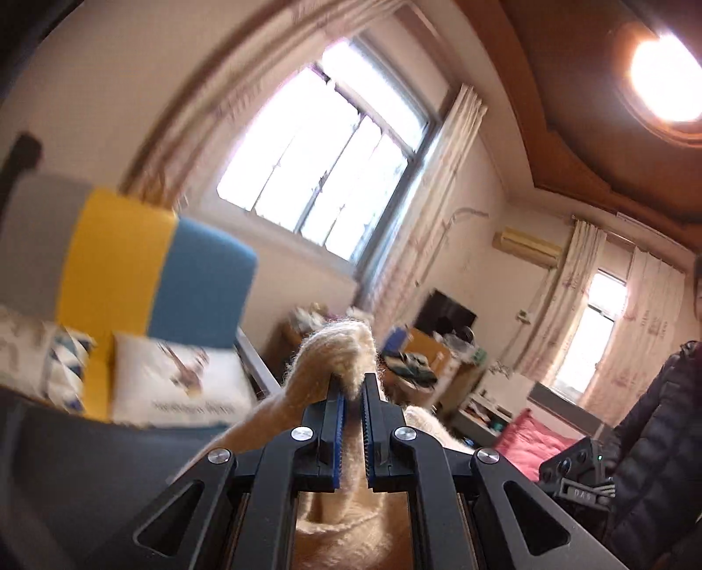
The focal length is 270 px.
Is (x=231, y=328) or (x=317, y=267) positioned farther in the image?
(x=317, y=267)

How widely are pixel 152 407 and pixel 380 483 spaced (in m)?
0.802

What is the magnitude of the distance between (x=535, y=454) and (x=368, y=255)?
6.633ft

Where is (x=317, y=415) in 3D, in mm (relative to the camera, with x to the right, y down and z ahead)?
(-12, 39, 90)

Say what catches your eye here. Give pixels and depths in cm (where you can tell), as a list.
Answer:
- dark quilted jacket (658, 439)
- white printed pillow (184, 377): 70.5 cm
- sweater (338, 351)
- pink cloth (531, 443): 165.4 cm
- ceiling lamp (667, 75)

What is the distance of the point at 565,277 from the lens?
2.234 metres

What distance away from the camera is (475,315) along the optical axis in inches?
101.88

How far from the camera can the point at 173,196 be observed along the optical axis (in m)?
0.801

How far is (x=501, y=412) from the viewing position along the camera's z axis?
2.235 metres

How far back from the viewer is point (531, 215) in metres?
2.589

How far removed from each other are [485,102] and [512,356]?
2487mm

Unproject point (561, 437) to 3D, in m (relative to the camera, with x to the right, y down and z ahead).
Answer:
(1.910, 1.187, 1.657)

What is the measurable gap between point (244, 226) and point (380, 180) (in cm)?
96.9

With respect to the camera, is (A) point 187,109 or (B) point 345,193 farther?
(B) point 345,193

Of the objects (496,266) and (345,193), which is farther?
(496,266)

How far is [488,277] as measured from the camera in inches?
109.57

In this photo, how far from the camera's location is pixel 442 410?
8.439ft

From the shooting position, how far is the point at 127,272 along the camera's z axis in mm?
664
